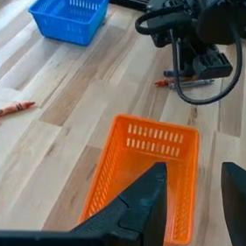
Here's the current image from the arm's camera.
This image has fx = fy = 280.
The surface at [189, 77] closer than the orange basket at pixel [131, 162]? No
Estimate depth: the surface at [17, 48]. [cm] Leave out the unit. 55
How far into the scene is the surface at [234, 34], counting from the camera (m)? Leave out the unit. 0.34
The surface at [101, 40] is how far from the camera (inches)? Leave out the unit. 23
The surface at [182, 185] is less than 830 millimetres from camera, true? Yes
